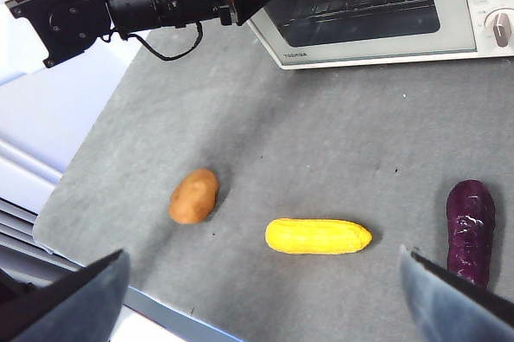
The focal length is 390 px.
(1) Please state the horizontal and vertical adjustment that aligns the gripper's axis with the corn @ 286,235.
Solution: right by 0.021 metres; down by 0.158 metres
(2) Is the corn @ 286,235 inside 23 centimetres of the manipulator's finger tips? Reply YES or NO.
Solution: NO
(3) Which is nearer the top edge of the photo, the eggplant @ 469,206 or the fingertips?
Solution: the eggplant @ 469,206
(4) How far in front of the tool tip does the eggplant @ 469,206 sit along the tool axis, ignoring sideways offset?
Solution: 0.230 metres
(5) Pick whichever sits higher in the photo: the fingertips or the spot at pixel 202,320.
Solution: the fingertips
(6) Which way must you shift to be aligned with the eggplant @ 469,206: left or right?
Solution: right
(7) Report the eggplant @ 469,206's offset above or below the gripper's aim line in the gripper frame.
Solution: down by 0.086 metres
